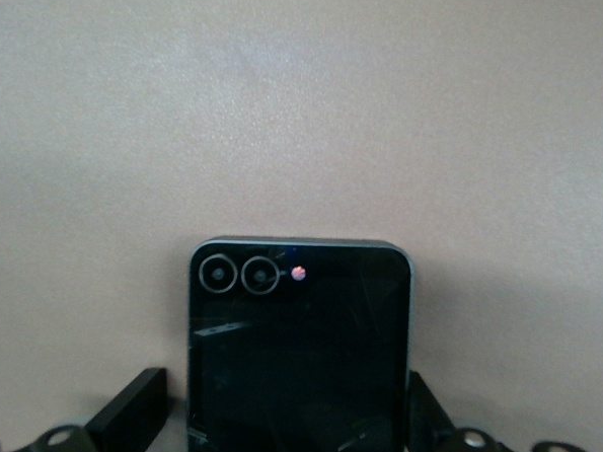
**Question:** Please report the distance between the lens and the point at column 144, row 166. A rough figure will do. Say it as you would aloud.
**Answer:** Fourteen centimetres.

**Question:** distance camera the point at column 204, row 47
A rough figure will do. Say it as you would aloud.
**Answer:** Fourteen centimetres.

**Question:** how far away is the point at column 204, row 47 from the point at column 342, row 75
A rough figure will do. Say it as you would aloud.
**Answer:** Five centimetres.

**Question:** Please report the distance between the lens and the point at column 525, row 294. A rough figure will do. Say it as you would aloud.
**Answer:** Fourteen centimetres.

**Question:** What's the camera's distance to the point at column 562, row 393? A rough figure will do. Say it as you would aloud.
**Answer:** Fourteen centimetres.

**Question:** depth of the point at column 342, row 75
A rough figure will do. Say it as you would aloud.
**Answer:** Fourteen centimetres.

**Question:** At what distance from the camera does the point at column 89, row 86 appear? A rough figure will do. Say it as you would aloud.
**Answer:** Fourteen centimetres.

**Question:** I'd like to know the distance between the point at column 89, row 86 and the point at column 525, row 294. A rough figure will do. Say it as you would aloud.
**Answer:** Seventeen centimetres.

